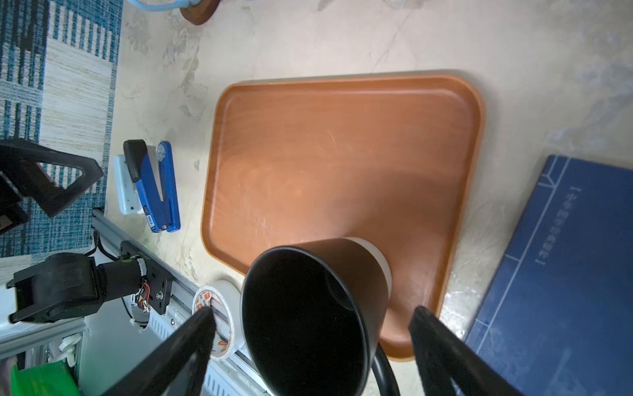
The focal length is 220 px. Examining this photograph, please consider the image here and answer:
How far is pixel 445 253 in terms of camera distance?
17.2cm

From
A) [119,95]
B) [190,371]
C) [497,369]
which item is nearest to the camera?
[190,371]

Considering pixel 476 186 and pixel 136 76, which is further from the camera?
pixel 136 76

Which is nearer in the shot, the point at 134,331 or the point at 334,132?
the point at 334,132

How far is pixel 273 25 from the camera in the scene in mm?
277

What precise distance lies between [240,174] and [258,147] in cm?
4.5

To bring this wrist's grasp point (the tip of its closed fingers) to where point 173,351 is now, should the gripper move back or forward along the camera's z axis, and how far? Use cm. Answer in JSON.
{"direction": "back", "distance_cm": 2.5}

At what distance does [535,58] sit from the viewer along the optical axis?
0.503 ft

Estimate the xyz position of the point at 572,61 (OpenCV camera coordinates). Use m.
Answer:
(0.169, -0.081, 0.144)

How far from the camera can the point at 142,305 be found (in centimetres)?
42.1

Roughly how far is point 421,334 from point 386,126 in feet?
0.53

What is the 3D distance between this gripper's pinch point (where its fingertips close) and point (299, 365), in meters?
0.08

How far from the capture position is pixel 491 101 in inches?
6.51

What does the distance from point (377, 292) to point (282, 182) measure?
0.530 ft

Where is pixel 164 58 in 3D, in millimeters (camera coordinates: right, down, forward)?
(-276, -237, 414)

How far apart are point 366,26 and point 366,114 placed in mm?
82

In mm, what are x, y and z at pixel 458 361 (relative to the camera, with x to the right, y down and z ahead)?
(43, 46, 66)

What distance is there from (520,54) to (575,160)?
0.253 ft

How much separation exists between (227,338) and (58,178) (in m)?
0.59

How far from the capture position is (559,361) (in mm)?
138

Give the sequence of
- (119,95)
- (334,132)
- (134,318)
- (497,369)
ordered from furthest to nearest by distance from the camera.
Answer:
(119,95) → (134,318) → (334,132) → (497,369)

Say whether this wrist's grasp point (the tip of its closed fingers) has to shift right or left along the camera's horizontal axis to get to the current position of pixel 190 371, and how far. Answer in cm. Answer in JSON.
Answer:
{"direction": "left", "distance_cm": 4.3}

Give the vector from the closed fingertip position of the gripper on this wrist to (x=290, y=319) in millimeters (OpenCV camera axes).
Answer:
(-16, 40, 79)

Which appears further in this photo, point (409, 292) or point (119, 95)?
point (119, 95)

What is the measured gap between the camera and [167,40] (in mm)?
408

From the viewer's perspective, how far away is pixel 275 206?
0.27 metres

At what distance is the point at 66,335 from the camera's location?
1.935ft
